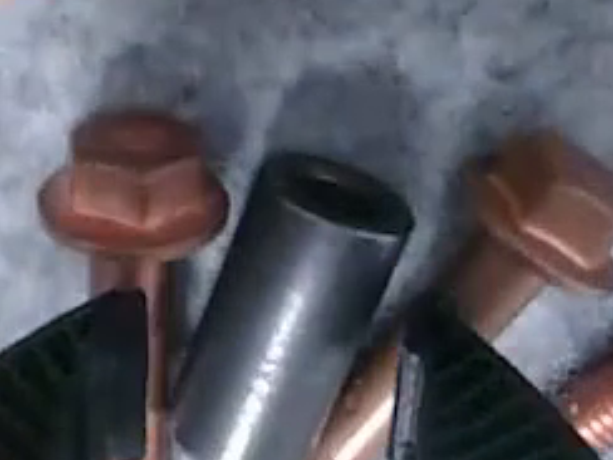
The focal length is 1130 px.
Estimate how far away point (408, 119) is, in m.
0.129
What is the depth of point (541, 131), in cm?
12.6
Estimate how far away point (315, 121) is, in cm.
12.9
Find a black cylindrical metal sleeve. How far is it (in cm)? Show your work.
Location: (320, 240)
Endpoints: (214, 292), (356, 351)
Size in the image = √((356 - 214)² + (351 - 292)²) = 154 px
True size ≈ 1.7 cm
Distance = focal length × true size / size in the image = 1130 × 1.7 / 154 = 12.5 cm
